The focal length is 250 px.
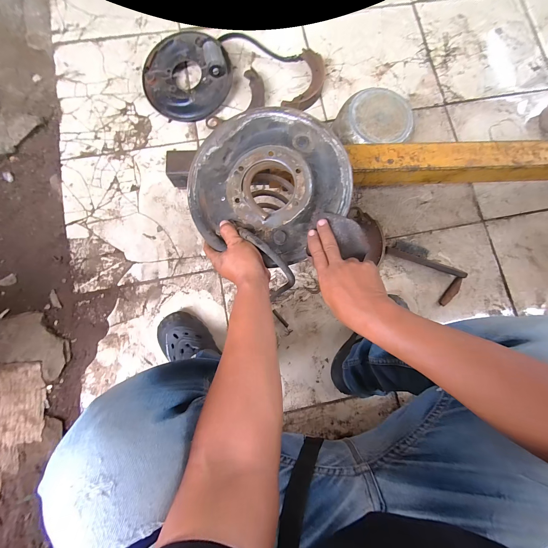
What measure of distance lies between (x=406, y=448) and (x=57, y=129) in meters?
1.10

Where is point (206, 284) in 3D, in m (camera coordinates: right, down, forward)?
(-0.187, 0.030, 0.685)

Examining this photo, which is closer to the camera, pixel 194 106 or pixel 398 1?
pixel 194 106

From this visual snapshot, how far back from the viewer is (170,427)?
0.23 meters

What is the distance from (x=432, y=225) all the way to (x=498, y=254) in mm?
212

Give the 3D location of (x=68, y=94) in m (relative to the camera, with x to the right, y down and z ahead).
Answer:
(-0.610, -0.534, 0.733)

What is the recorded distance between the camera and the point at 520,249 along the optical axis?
0.73 metres

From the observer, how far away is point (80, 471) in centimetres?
18.6

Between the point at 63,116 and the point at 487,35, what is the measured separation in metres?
1.37

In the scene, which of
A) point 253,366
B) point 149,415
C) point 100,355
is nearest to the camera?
point 149,415

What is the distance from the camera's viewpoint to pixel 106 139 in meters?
0.73

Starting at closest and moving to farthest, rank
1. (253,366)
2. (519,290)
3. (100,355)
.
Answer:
(253,366) → (100,355) → (519,290)

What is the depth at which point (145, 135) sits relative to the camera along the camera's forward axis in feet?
2.43

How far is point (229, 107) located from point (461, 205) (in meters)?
0.77

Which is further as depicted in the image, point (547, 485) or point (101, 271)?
point (101, 271)

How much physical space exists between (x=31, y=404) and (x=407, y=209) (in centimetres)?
112.2

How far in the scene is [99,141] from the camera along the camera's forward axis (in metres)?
0.73

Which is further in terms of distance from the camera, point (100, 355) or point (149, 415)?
point (100, 355)

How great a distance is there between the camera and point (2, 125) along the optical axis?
27.05 inches

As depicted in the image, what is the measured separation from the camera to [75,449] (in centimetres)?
19.9

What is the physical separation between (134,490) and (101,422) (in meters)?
0.06

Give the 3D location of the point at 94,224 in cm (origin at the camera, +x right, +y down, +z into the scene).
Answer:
(-50.2, -13.9, 69.0)

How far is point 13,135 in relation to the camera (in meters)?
0.69
